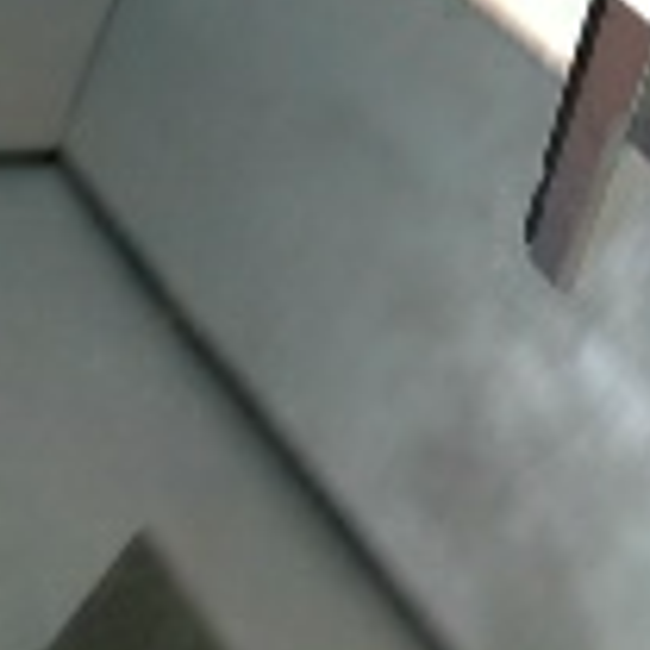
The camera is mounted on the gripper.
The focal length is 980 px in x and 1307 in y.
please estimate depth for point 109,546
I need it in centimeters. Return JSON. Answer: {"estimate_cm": 35}
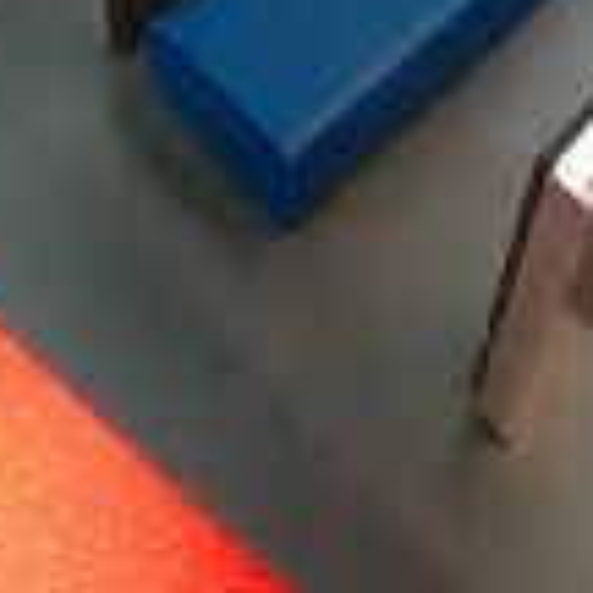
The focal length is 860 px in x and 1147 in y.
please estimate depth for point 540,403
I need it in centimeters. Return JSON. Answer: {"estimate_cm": 13}
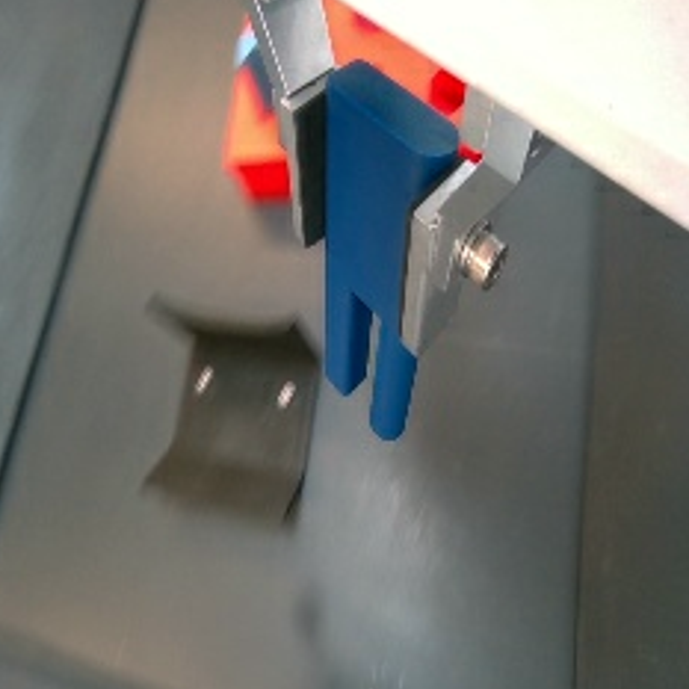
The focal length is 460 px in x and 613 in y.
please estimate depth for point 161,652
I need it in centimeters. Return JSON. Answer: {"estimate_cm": 36}
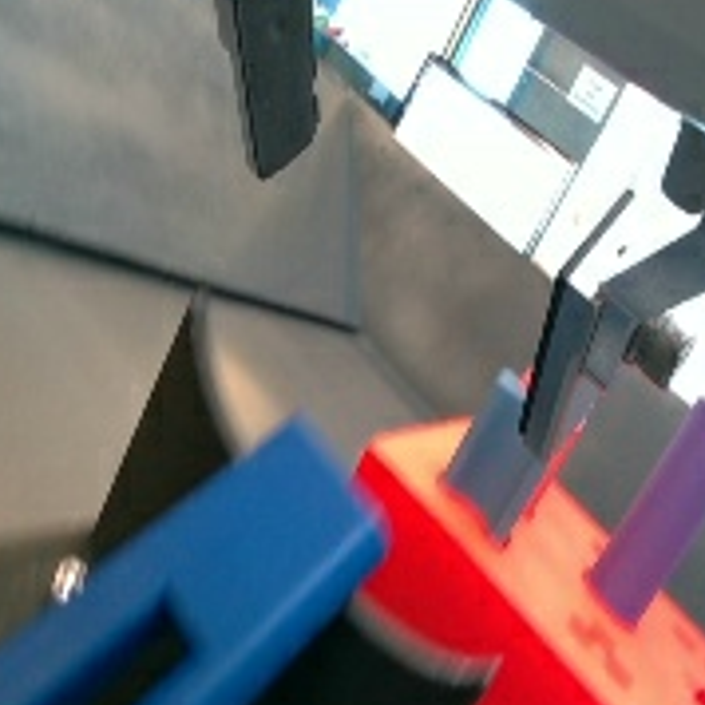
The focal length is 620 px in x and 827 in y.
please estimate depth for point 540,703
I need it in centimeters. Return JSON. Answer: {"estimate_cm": 25}
